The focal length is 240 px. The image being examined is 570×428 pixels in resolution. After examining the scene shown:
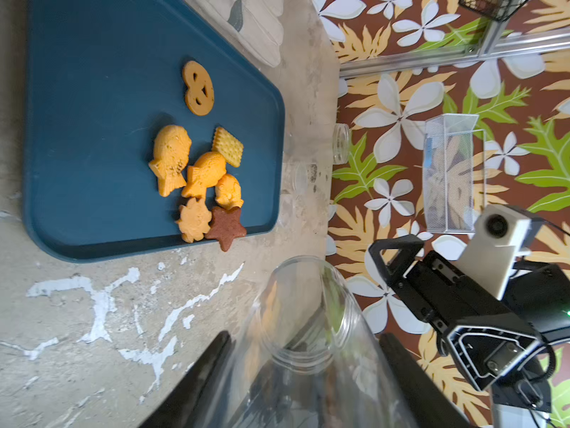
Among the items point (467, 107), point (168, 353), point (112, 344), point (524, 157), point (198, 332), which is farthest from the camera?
point (467, 107)

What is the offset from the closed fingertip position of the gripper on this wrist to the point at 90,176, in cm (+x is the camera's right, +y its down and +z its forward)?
(-15.3, -7.6, 9.7)

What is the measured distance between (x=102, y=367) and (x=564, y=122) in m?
0.949

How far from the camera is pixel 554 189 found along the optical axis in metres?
0.529

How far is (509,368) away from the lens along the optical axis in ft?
0.588

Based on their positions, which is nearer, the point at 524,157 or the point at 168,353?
the point at 168,353

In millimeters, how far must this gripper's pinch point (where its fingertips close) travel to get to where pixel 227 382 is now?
37

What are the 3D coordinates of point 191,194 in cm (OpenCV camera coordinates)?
(-9.8, -2.0, 26.6)

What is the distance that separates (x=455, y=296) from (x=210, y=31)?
1.218 ft

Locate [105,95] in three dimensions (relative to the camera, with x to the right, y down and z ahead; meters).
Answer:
(-0.137, -0.085, 0.196)

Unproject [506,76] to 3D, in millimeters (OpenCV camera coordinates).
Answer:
(588, -343, 581)

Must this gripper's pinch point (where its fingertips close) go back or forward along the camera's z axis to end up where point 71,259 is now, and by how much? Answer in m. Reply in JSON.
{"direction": "forward", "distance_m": 0.082}

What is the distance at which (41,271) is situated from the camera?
0.582ft

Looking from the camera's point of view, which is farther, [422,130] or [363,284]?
[363,284]

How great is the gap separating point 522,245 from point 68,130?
1.245 feet

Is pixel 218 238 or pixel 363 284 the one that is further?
pixel 363 284

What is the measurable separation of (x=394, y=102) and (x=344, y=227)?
0.401 m

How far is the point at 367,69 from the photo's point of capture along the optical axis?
73.2cm

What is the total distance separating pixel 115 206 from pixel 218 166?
0.107 meters

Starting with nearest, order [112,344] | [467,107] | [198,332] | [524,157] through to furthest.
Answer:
[112,344] < [198,332] < [524,157] < [467,107]

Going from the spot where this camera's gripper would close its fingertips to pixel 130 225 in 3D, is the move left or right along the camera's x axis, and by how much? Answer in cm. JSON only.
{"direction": "left", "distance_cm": 14.2}

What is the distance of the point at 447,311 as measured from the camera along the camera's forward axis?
236mm

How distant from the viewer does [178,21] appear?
0.241 metres

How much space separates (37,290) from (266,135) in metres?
0.305

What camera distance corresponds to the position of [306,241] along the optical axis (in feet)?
1.951

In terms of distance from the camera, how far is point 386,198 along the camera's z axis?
2.373ft

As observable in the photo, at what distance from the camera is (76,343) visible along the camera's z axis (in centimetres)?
19.8
